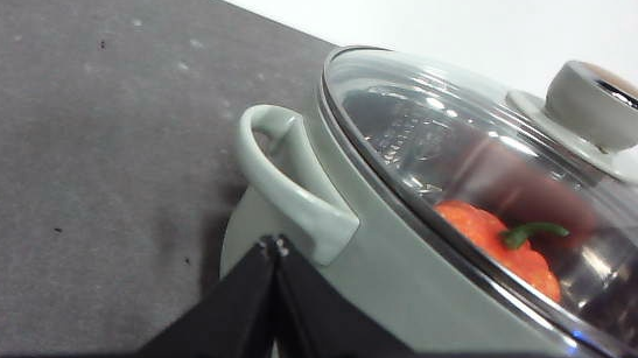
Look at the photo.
Pushing the lid from its left side in the image, would it travel toward the edge or the middle of the photo?
the edge
If a fog effect that thickens with distance were added to this image, which of the round knob or the lid would look more washed out?
the lid
Would the round knob need a longer hook than the lid to pull it in to the camera?
no
Should a rope on the lid be pulled leftwards to centre it in the frame?
yes
